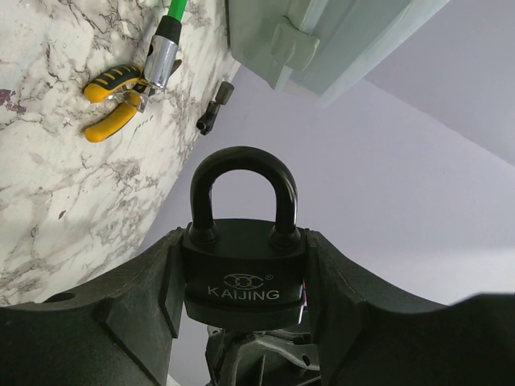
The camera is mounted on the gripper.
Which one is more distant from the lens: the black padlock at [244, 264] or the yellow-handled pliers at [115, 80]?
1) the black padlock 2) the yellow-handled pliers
2) the yellow-handled pliers

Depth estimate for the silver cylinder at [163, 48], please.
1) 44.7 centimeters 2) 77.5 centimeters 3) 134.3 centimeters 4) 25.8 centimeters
4) 25.8 centimeters

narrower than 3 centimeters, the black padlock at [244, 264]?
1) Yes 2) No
2) No

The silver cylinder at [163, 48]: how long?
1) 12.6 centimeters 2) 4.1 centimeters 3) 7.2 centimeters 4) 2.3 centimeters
2) 4.1 centimeters

